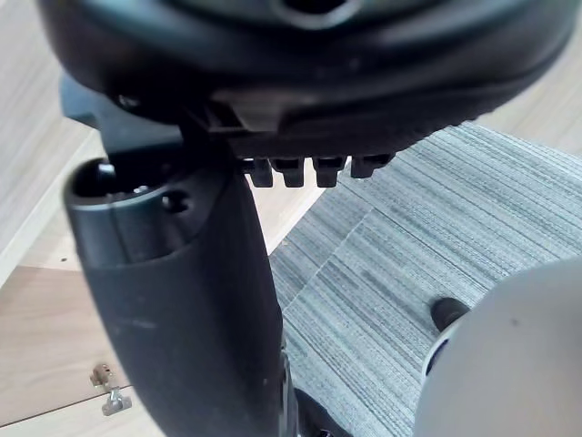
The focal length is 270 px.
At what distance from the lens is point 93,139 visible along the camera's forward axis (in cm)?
23.9

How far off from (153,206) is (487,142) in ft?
2.25

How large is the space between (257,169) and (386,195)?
557 millimetres

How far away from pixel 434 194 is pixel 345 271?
248mm

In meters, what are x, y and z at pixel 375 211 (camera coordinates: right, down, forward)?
(0.173, -0.022, 0.606)

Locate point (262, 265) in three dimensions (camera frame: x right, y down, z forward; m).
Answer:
(-0.009, 0.012, 0.074)

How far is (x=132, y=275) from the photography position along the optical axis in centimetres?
4.7

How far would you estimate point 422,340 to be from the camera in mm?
523

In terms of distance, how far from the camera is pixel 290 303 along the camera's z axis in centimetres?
61.9

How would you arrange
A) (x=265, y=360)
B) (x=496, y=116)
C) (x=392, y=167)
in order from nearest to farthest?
(x=265, y=360), (x=496, y=116), (x=392, y=167)

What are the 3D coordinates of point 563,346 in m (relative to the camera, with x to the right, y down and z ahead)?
(0.069, 0.032, 0.069)

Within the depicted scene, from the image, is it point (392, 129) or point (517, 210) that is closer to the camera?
point (392, 129)

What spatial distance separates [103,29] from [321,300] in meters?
0.60

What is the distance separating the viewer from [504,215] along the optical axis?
52.7cm

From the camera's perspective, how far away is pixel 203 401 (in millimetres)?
64

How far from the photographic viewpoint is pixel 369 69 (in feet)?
0.15

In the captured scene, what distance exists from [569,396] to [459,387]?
0.087 ft

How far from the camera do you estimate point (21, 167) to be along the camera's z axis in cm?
26.1

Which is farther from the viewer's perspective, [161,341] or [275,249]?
[275,249]

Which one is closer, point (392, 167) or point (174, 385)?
point (174, 385)

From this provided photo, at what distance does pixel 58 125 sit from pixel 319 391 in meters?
0.60

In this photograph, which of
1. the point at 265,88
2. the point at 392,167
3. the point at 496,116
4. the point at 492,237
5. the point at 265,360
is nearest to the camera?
the point at 265,88

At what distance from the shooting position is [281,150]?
2.69 inches
